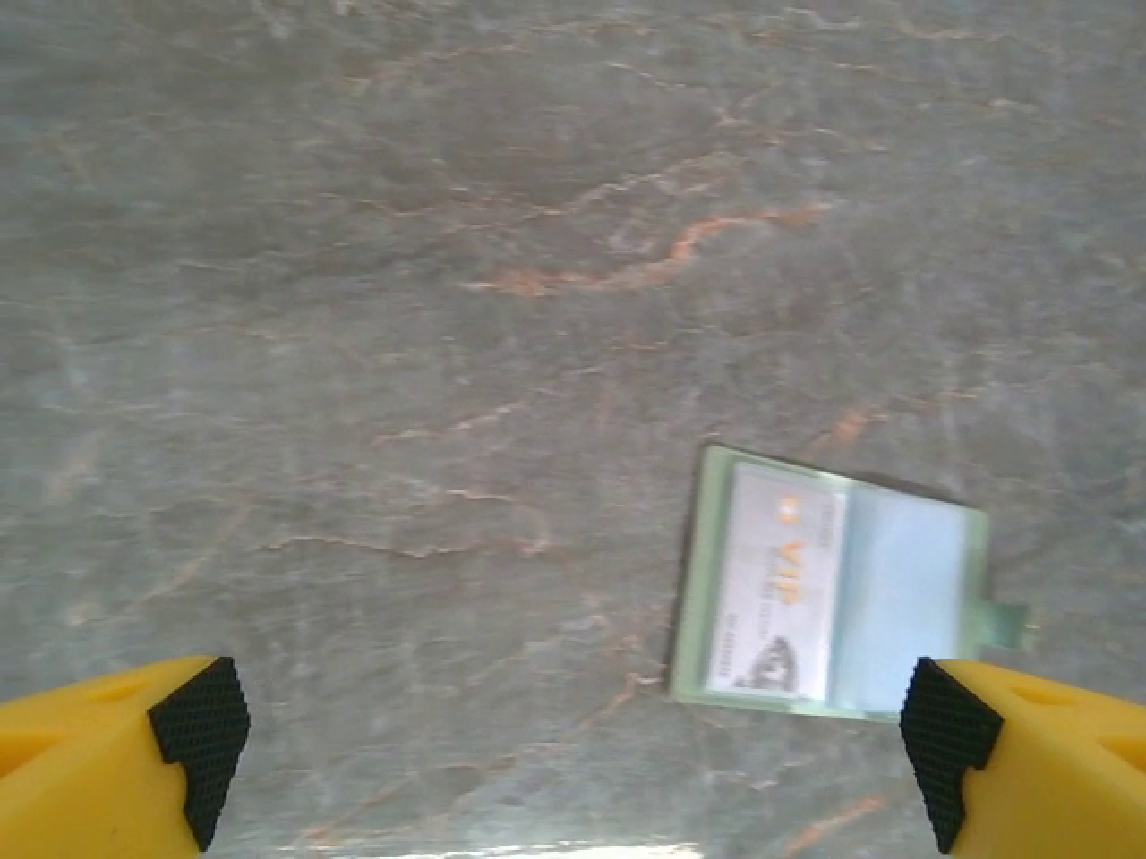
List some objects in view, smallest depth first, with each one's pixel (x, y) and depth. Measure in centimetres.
white VIP card: [772, 630], 29.3 cm
green card holder: [908, 584], 31.9 cm

